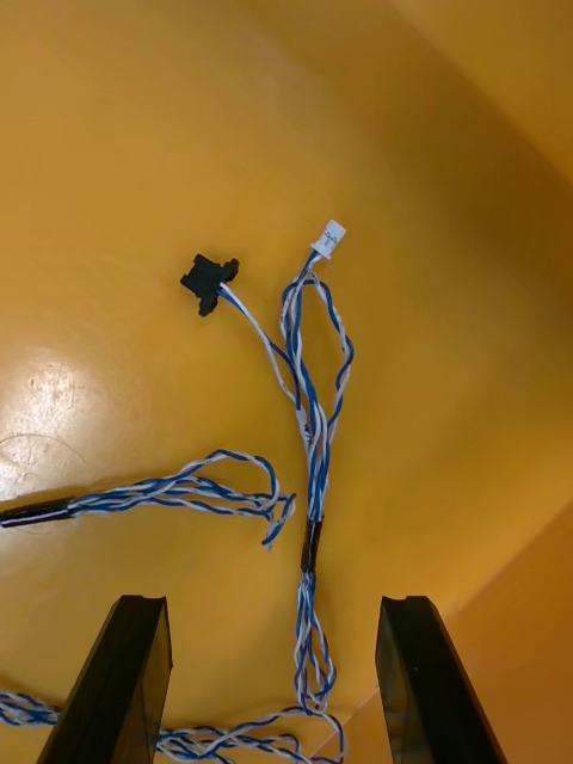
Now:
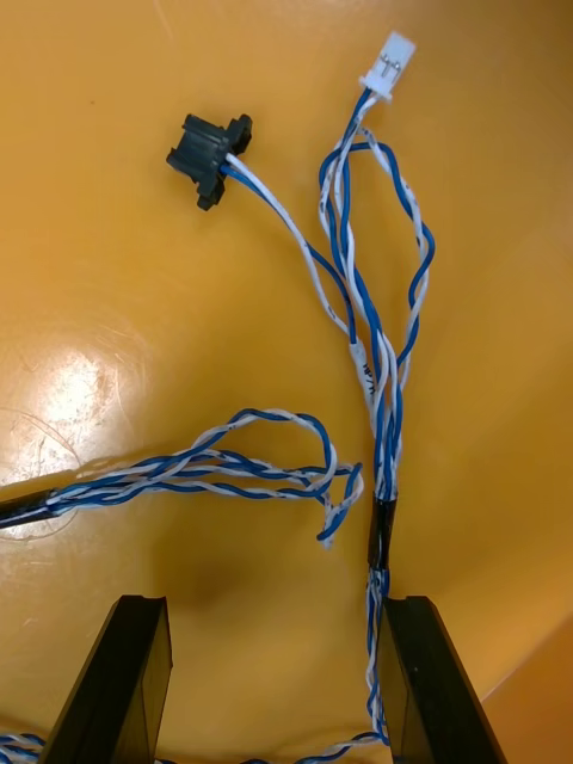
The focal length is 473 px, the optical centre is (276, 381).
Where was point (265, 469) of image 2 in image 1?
[229, 493]
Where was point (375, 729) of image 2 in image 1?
[300, 703]
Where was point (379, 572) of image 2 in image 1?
[307, 574]
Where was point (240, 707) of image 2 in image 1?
[194, 679]
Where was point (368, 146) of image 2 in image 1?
[314, 284]
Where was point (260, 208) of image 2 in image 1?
[240, 315]
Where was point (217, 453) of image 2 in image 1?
[196, 478]
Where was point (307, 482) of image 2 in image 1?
[258, 504]
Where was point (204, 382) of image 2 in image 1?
[191, 428]
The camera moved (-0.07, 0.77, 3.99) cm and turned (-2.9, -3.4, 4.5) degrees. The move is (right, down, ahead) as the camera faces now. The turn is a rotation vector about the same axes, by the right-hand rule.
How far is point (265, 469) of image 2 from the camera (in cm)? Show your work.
Same point in image 1: (229, 493)
Lens distortion: small
Without the rotation = (229, 493) rotated by (2.9, 3.4, -4.5) degrees = (265, 470)
Parallax in y = 470 - 469 = 1 px, too small to triangulate
Depth ≈ 9.7 cm
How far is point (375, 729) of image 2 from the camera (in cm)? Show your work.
Same point in image 1: (300, 703)
Lens distortion: too large to triangulate
Depth ≈ 12.4 cm
